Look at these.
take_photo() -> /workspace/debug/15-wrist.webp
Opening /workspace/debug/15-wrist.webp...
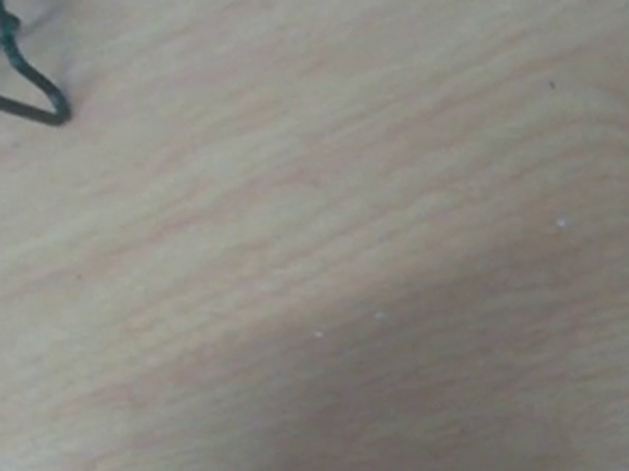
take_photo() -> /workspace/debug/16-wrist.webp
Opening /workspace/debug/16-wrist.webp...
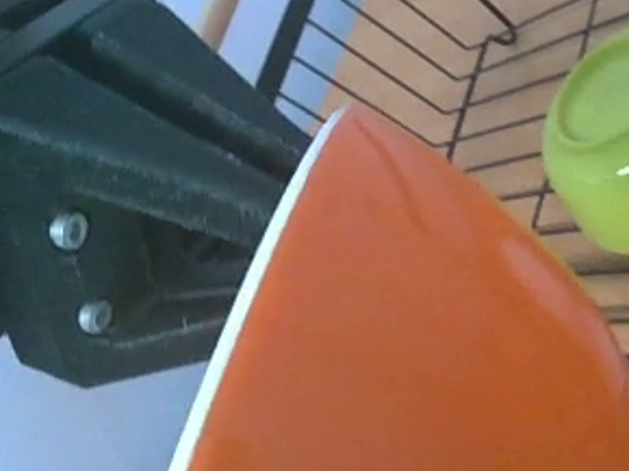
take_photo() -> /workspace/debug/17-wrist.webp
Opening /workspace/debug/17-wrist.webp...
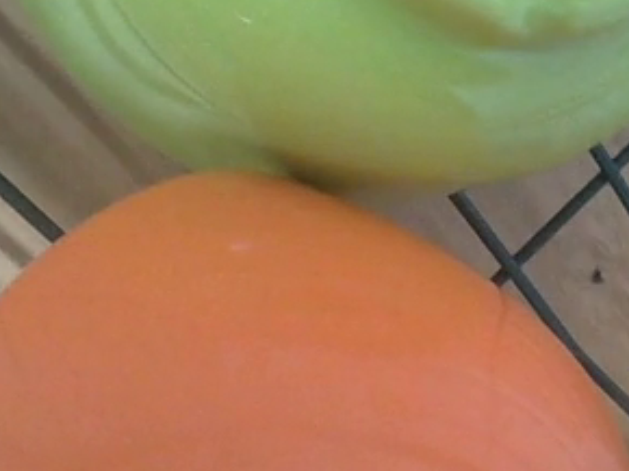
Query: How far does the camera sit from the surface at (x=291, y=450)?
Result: Depth: 7.3 cm.
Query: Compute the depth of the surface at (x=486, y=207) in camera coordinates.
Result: Maybe 17.6 cm.
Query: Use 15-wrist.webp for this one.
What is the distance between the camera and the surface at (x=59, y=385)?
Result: The depth is 29.0 cm.
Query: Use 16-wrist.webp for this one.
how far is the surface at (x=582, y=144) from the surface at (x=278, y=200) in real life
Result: They're about 27.4 cm apart.
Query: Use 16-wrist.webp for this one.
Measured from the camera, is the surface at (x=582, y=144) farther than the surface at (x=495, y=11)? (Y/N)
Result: N
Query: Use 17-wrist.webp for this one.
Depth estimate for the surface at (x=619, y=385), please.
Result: I'd say 19.7 cm.
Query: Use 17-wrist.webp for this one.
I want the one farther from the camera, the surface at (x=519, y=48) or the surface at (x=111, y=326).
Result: The farther one is the surface at (x=519, y=48).
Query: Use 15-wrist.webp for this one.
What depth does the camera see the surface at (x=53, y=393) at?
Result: 29.1 cm or so.
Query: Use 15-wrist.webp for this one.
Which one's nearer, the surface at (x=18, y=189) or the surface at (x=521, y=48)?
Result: That's the surface at (x=521, y=48).
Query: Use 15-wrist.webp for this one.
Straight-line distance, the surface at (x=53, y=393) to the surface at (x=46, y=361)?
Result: My estimate is 1.2 cm.
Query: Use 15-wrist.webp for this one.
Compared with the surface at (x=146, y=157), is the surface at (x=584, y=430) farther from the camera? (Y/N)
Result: N
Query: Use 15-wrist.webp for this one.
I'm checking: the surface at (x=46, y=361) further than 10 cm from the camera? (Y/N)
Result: Y
